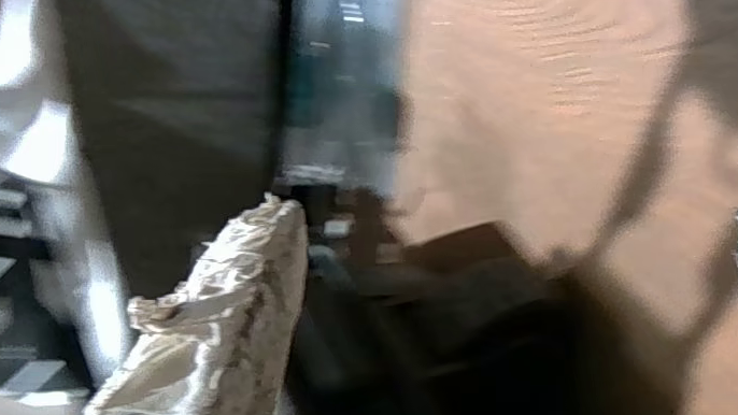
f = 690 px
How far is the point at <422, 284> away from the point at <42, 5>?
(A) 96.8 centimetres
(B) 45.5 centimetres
B
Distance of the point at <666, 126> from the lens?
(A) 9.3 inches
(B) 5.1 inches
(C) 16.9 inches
C
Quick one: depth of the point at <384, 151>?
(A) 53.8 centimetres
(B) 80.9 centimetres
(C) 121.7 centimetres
B
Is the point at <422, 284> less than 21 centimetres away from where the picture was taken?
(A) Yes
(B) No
B
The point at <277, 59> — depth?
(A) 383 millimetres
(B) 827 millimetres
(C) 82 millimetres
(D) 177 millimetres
B
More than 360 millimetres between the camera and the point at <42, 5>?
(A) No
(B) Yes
B
